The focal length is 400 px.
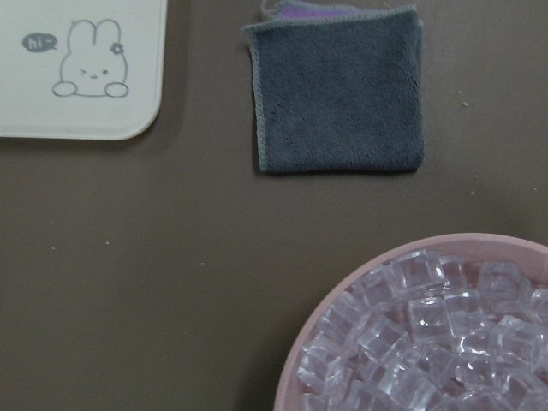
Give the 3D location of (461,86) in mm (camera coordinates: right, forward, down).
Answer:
(143, 304, -91)

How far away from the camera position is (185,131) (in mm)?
309

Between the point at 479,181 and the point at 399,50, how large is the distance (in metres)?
0.116

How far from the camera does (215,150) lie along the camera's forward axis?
1.008 feet

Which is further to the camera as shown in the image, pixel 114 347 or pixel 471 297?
pixel 114 347

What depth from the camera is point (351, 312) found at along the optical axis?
239mm

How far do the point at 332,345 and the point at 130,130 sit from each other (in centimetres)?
21.3

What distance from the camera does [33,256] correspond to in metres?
0.306

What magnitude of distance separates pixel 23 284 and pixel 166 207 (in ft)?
0.412

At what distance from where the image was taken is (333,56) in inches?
11.84

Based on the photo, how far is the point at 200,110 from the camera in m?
0.309

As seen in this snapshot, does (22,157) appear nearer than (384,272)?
No

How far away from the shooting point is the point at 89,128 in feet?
1.011

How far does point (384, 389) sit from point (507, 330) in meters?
0.082

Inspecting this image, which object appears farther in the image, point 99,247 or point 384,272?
point 99,247

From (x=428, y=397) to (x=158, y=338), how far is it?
0.192m

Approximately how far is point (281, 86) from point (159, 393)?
0.814ft

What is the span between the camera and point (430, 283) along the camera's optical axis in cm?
23.5

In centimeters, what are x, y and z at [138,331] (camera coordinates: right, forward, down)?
(-10.4, 30.0, 9.7)

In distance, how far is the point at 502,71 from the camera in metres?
0.304

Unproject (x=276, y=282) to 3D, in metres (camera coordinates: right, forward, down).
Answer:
(0.001, 0.299, 0.059)
